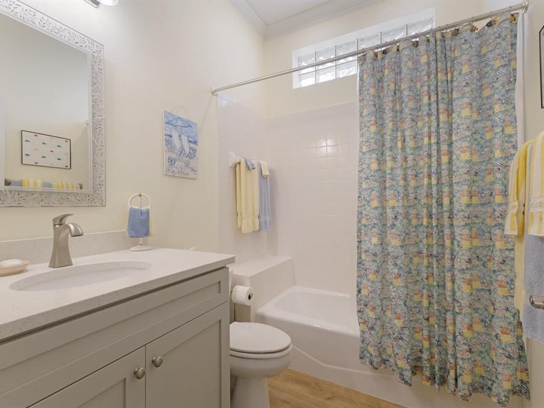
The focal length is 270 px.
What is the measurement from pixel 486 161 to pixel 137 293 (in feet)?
5.77

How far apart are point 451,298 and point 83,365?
172 centimetres

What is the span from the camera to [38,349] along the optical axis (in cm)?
56

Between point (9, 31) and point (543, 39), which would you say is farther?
point (543, 39)

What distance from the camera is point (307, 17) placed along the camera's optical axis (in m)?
2.71

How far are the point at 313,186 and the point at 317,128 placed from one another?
58 cm

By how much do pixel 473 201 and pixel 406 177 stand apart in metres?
0.35

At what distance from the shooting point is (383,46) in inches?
68.3

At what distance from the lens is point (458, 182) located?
153cm

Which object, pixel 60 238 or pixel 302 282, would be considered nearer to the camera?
pixel 60 238

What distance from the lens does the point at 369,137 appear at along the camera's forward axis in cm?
176

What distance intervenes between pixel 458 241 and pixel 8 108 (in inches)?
84.3

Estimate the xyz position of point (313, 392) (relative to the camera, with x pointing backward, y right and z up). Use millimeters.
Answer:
(-1782, 267, -1224)

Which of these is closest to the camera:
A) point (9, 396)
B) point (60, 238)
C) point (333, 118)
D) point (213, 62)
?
point (9, 396)

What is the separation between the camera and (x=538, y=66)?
1.30 m

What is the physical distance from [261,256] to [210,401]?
68.0 inches

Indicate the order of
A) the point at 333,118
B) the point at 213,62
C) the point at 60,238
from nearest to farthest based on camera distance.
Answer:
the point at 60,238 → the point at 213,62 → the point at 333,118

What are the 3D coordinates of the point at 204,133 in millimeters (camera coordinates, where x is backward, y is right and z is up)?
(-2025, -512, 527)

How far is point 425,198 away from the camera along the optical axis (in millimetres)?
1631

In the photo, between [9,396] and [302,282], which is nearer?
[9,396]

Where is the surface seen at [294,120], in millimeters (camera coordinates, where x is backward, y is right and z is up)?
(-2817, 227, 857)

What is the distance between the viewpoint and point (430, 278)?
164cm

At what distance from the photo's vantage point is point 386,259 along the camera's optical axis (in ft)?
5.66
